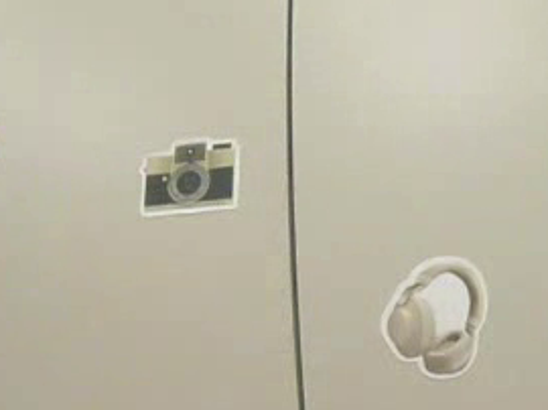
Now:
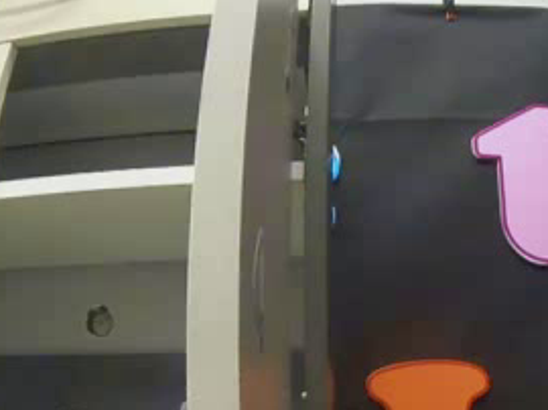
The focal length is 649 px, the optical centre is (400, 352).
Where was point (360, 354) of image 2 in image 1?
out of view
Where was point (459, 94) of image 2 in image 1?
out of view
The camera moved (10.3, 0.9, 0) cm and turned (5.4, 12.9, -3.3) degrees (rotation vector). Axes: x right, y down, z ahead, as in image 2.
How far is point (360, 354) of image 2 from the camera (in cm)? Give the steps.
In image 1: out of view, so can't triangulate
Depth ≈ 38.2 cm
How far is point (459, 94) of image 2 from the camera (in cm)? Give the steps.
In image 1: out of view, so can't triangulate
Depth ≈ 40.2 cm
